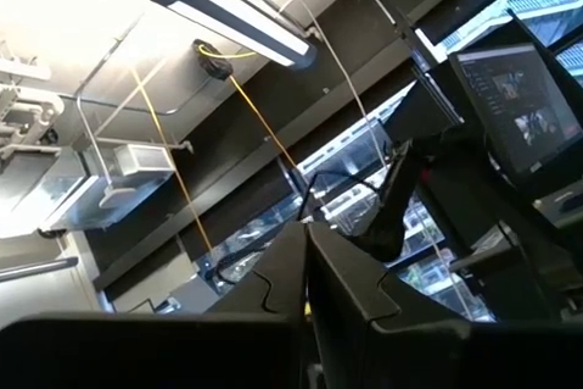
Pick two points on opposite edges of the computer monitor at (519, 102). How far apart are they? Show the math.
True span ≈ 35.7 cm
Edges: (495, 49), (547, 162)
Span in pixels = √((547 − 495)² + (162 − 49)²) = 124 px
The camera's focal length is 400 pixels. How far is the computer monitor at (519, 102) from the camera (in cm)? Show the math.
Distance from the camera = focal length × true span / span in pixels = 400 × 35.7 / 124 = 115.2 cm
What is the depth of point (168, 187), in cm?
425.4
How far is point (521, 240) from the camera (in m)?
0.629
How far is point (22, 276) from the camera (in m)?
4.190
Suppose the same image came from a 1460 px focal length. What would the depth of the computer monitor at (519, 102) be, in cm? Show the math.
Distance from the camera = focal length × true span / span in pixels = 1460 × 35.7 / 124 = 420.3 cm
